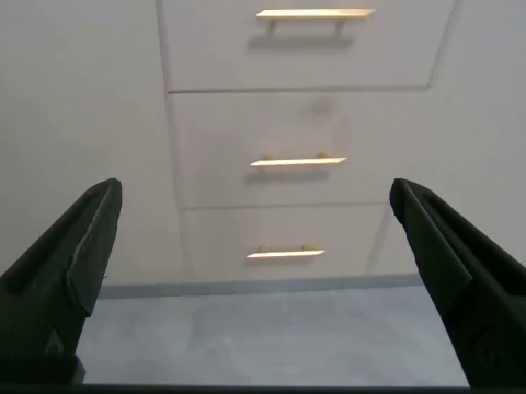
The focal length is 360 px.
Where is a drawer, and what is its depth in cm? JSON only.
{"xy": [373, 50], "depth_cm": 51.3}
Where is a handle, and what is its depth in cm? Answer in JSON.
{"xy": [310, 251], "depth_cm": 73.2}
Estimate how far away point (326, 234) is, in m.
0.720
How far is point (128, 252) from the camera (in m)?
0.721
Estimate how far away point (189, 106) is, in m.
0.540
